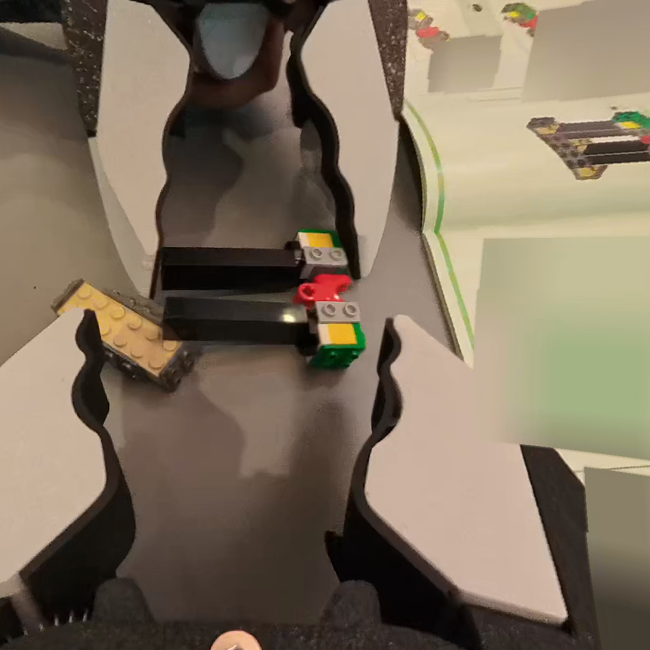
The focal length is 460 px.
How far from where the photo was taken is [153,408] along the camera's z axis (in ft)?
0.509

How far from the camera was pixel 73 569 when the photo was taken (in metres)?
0.059

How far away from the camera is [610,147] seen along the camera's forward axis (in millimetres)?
219

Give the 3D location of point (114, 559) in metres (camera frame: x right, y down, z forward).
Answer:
(-0.034, 0.038, 0.067)

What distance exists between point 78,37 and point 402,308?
144mm

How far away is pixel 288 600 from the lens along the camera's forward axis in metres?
0.134

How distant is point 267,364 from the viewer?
0.170 m

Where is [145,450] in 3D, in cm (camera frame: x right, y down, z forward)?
(-6.2, 4.4, 14.8)

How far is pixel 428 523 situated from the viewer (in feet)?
0.232

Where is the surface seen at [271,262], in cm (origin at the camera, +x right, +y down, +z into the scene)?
(-2.1, -2.2, 16.6)

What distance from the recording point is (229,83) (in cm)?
19.5

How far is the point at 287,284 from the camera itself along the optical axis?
0.176 meters

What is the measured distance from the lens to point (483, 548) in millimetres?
69
